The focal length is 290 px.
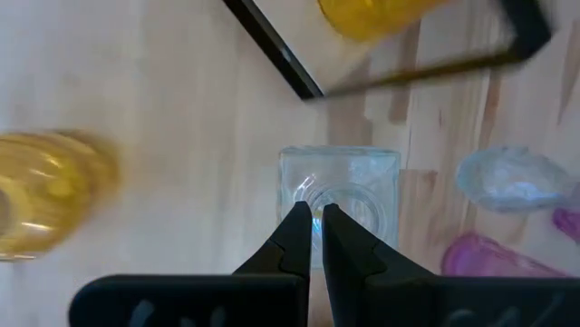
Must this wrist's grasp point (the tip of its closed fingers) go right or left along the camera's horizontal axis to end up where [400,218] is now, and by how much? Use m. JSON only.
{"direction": "right", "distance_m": 0.093}

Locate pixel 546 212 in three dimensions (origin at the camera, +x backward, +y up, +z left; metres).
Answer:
(-0.335, -0.053, -0.295)

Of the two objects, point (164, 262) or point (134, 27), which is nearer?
point (134, 27)

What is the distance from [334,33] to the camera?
0.191 metres

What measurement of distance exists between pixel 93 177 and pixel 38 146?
1.40 inches

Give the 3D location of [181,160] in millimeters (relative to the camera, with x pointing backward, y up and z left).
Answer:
(-219, 4, 82)

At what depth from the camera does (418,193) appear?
0.927ft

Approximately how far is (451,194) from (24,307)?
0.365 m

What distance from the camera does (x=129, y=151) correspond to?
0.208 metres

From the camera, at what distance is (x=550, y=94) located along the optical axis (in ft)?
1.028

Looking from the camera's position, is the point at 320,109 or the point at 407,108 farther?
the point at 407,108

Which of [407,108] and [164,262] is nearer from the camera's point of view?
[164,262]

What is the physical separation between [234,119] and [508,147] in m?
0.286

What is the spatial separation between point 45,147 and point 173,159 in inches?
3.01

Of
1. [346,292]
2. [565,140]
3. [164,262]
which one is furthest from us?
[565,140]

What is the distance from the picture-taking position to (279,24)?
18.1cm

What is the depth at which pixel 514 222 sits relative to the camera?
324mm

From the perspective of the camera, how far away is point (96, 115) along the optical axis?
199 mm

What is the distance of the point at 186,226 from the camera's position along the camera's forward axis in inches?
8.89

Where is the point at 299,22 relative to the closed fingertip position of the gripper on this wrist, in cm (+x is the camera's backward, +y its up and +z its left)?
(-7.4, 10.9, 0.5)

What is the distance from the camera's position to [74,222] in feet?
0.637

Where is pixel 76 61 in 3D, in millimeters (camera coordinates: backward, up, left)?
(-192, 69, 142)

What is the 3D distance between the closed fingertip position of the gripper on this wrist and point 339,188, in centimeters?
8.7

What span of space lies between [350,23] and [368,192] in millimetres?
108

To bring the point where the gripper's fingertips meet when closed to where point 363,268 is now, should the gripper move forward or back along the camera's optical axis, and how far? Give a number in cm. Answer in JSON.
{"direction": "back", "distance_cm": 4.8}

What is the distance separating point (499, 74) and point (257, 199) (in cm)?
26.9

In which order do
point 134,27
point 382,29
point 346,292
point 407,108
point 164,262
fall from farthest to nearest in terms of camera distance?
point 407,108 > point 164,262 > point 134,27 > point 382,29 > point 346,292
